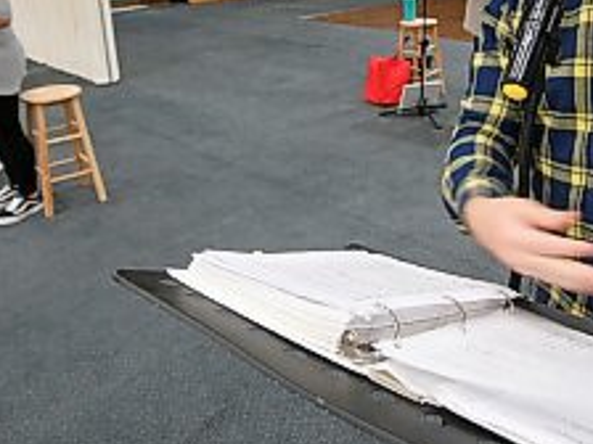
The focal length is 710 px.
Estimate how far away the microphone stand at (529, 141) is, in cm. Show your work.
Edge pixels: (543, 32), (508, 287)
Real span: about 26.8 cm
Apparent span = sqrt((543 - 508)^2 + (287 - 32)^2) = 257 px
Depth = focal length * real span / apparent span = 710 * 26.8 / 257 = 74.0 cm
